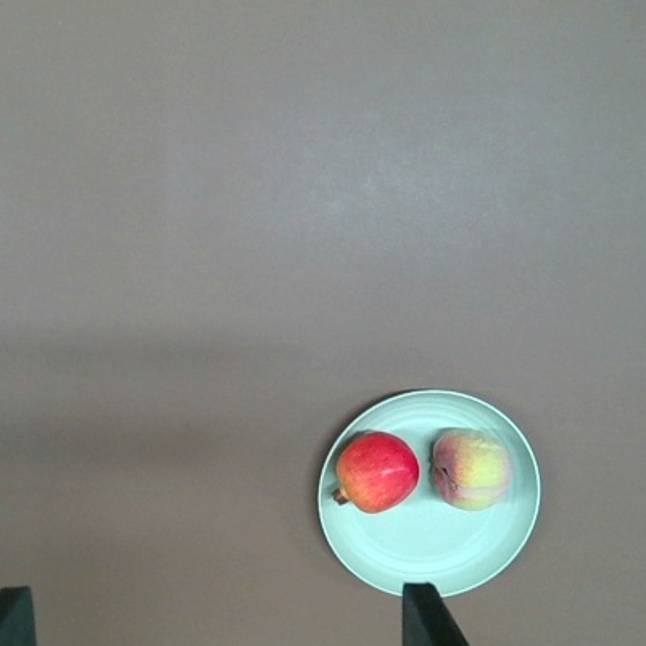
- Pick the nearer of the pale green plate located at (434, 551) and the yellow-pink peach located at (471, 467). Tell me briefly.
- The yellow-pink peach sits closer.
- How wide is the yellow-pink peach located at (471, 467) from the gripper's point of view? Give it in centimetres. No need to be exact. Tell me briefly.
- About 8 cm.
- So how far is the yellow-pink peach located at (471, 467) from the pale green plate located at (434, 551)? Give it in centimetres. No need to be exact. Tell me briefly.
- approx 13 cm
- What is the distance between the camera and the red apple located at (377, 471)? Give it in centimetres. No need to be exact. Tell me briefly.
- Around 56 cm.
